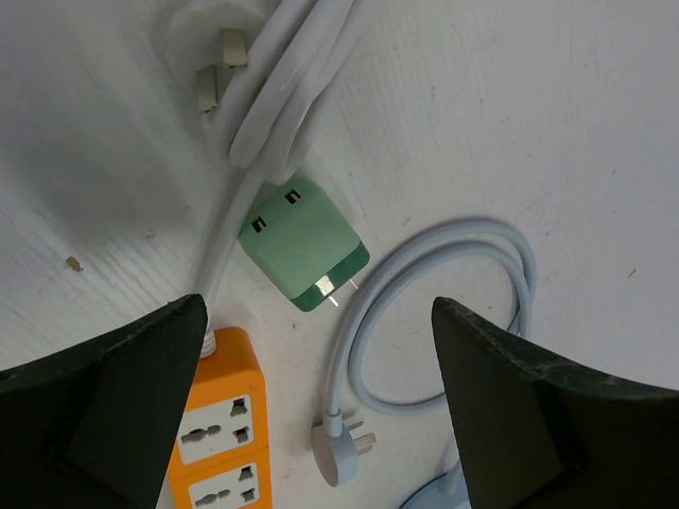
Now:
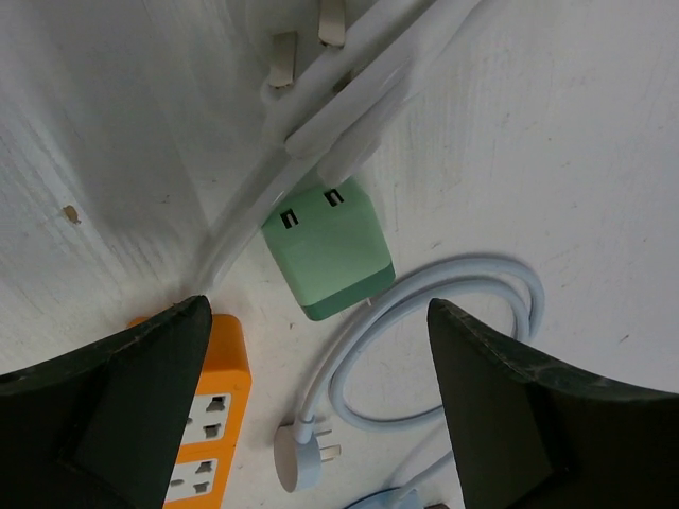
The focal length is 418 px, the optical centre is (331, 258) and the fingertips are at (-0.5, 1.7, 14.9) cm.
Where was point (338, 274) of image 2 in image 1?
[314, 262]
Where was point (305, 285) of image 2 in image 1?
[287, 279]
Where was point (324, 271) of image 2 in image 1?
[300, 263]
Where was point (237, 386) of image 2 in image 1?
[252, 386]
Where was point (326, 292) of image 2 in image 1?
[308, 281]
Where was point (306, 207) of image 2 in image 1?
[270, 211]
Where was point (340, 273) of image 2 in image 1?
[315, 261]
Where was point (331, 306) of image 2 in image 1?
[317, 294]
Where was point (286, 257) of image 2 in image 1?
[263, 257]
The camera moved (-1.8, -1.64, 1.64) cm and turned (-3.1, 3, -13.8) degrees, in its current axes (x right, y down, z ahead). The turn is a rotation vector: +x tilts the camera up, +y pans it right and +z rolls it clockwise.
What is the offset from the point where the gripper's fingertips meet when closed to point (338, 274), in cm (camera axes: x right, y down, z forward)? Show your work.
Match in image 1: (314, 262)
Lens distortion: small
Corrected for the turn = (314, 262) rotated by (3.1, -3, 13.8) degrees = (294, 233)
Parallax in x = 294 − 338 = -44 px
Pixels from centre = 294 − 331 = -37 px
Depth = (focal length × move right − pixels from centre × move ahead) / parallax = (418 × (-1.8) − (-37) × 1.64) / (-44) = (-752.4 − (-60.68)) / (-44) = -691.72 / (-44) = 15.7 cm
Right of the camera = (x − centre x) × depth / focal length = (338 − 331) × 15.7 / 418 = 0.3 cm
Down from the camera = (y − centre y) × depth / focal length = (274 − 258) × 15.7 / 418 = 0.6 cm
From the fingertips = (right, down, depth) − fingertips = (0.3, 0.6, 15.7) − (-0.5, 1.7, 14.9) = (0.8, -1.1, 0.8) cm
Between the fingers? maybe
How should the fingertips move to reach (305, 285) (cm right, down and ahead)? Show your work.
Match in image 1: (287, 279)
Lens distortion: small
Corrected for the turn = (287, 279) rotated by (3.1, -3, 13.8) degrees = (264, 243)
Parallax in y = 243 − 285 = -42 px
Pixels from centre = 243 − 258 = -15 px
Depth = (focal length × move down − pixels from centre × move ahead) / parallax = (418 × (-1.64) − (-15) × 1.64) / (-42) = (-685.52 − (-24.6)) / (-42) = -660.92 / (-42) = 15.7 cm
Right of the camera = (x − centre x) × depth / focal length = (305 − 331) × 15.7 / 418 = -1.0 cm
Down from the camera = (y − centre y) × depth / focal length = (285 − 258) × 15.7 / 418 = 1.0 cm
From the fingertips = (right, down, depth) − fingertips = (-1.0, 1.0, 15.7) − (-0.5, 1.7, 14.9) = (-0.5, -0.7, 0.8) cm
Between the fingers? maybe
